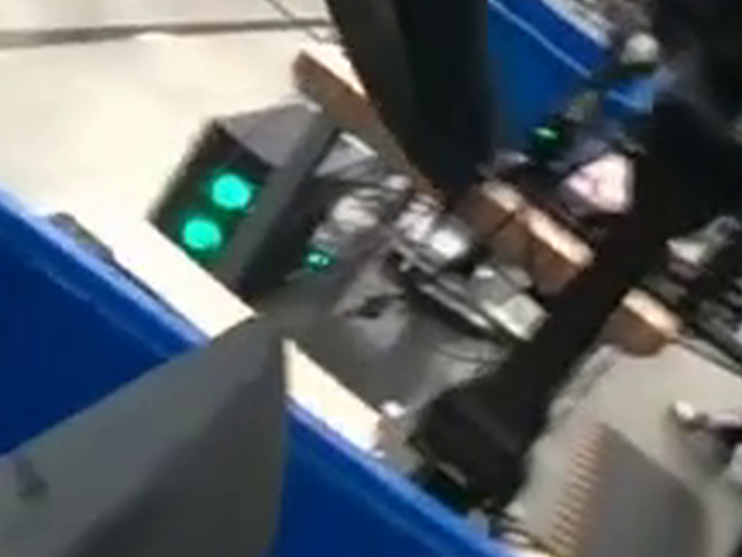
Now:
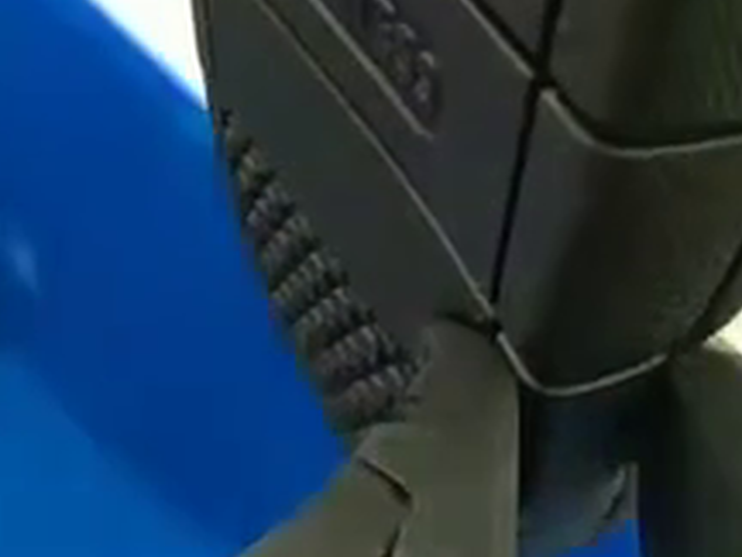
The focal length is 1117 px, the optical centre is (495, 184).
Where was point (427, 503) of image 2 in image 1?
on the gripper
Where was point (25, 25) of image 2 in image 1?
out of view
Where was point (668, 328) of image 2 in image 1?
on the gripper
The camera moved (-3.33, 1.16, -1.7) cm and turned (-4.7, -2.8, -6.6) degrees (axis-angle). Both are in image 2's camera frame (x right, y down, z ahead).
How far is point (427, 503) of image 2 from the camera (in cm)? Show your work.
In image 1: it moves with the camera, so can't triangulate
Depth by eye ≈ 6.8 cm
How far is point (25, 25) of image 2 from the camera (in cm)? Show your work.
In image 1: out of view, so can't triangulate
Depth by eye ≈ 54.4 cm
